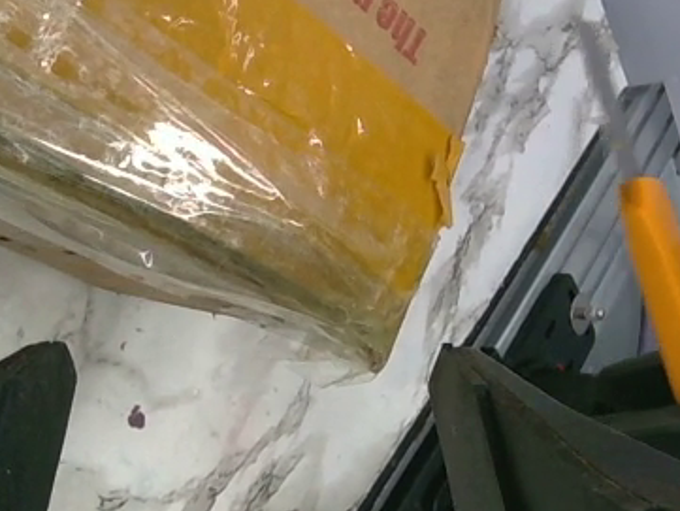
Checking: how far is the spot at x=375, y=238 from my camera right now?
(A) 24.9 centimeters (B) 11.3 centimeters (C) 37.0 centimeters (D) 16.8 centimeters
(D) 16.8 centimeters
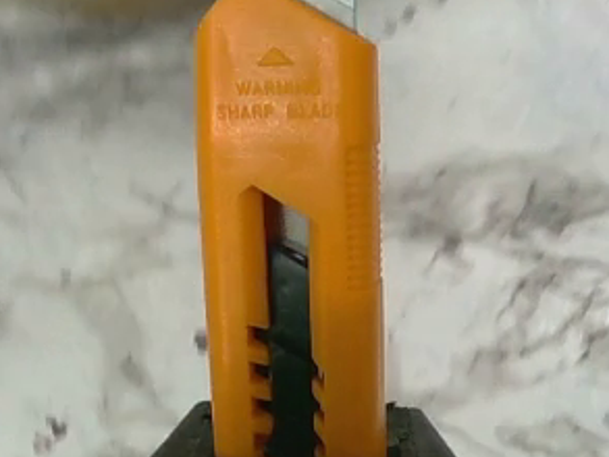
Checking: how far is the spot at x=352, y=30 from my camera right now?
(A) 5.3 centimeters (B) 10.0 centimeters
(B) 10.0 centimeters
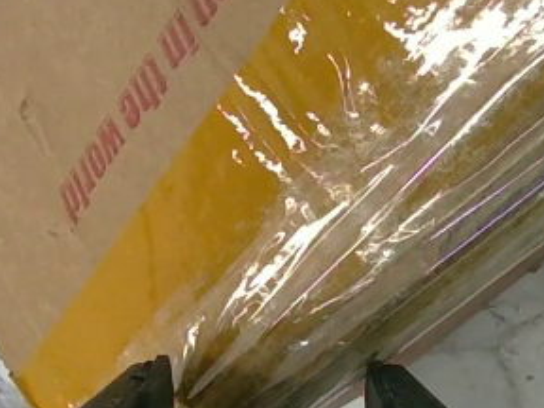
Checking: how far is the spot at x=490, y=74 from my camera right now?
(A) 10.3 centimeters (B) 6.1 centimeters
(A) 10.3 centimeters
